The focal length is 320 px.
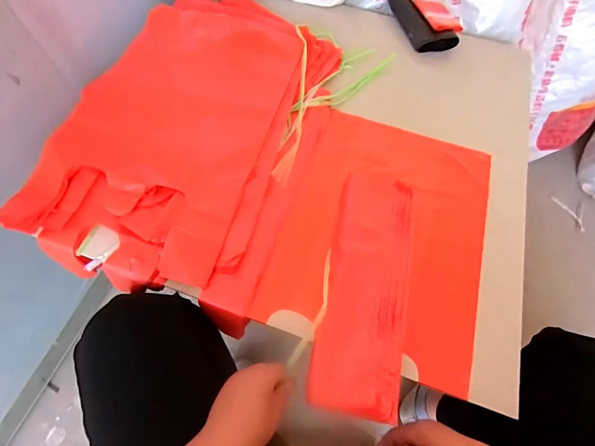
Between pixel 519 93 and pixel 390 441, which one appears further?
pixel 519 93

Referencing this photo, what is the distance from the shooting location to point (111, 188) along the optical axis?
516 mm

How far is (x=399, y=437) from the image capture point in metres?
0.412

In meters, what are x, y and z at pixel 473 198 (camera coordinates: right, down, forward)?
(0.307, -0.044, 0.566)

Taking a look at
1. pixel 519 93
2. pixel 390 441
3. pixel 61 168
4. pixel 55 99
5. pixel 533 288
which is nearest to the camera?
pixel 390 441

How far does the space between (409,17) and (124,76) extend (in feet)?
2.034

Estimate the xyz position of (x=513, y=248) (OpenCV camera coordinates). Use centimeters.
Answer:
(35.2, 4.2, 52.8)

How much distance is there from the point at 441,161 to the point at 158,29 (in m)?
0.599

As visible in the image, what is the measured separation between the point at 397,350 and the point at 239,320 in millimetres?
222

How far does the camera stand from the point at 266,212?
52.4 cm

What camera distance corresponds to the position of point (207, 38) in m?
0.619

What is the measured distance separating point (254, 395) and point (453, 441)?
0.814 ft

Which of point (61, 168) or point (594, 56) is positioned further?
point (594, 56)

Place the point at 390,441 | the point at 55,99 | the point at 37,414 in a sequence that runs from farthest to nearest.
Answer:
the point at 37,414 → the point at 55,99 → the point at 390,441

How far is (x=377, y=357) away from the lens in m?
0.419

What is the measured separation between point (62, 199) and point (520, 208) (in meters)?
0.757

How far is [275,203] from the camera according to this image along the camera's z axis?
1.744ft

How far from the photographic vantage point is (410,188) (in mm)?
559

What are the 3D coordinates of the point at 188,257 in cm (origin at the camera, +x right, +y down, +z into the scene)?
(-16.1, 5.1, 47.9)

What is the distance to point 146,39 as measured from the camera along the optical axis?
2.072 ft

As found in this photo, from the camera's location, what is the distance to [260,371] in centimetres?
40.7

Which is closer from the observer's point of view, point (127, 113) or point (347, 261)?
point (347, 261)

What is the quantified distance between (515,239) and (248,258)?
1.428 feet
